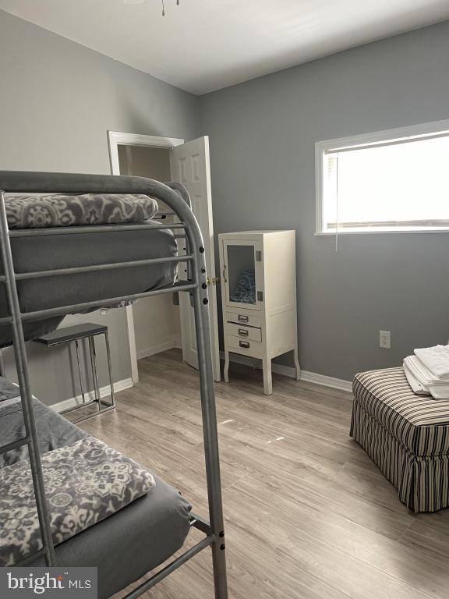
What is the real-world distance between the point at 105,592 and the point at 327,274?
8.88ft

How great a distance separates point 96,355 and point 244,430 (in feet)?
4.45

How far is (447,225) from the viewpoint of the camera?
277 centimetres

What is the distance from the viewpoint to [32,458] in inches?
34.3

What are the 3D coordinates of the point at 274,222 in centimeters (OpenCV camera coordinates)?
(42, -64, 366)

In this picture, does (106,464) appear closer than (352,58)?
Yes

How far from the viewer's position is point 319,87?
10.4 feet

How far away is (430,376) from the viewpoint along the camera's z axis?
216cm

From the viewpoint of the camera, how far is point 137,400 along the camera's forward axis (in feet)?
11.3

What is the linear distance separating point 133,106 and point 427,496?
10.9 feet

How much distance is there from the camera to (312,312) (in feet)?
11.6

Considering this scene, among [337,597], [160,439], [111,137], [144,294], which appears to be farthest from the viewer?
[111,137]

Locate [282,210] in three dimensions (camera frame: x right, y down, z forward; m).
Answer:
(0.47, -0.72, 3.59)

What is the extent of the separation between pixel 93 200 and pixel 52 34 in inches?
104

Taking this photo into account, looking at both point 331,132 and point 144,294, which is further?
point 331,132

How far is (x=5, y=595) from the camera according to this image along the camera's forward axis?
900 mm

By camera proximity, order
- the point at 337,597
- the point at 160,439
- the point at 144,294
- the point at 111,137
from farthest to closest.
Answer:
the point at 111,137
the point at 160,439
the point at 337,597
the point at 144,294

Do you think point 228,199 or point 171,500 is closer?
point 171,500

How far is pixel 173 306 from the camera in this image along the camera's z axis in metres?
4.87

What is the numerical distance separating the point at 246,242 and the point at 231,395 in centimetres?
119

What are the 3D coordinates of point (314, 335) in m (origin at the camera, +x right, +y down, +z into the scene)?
(0.73, 0.29, 3.55)

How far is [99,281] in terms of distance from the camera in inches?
40.6

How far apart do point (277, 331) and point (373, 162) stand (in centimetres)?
139
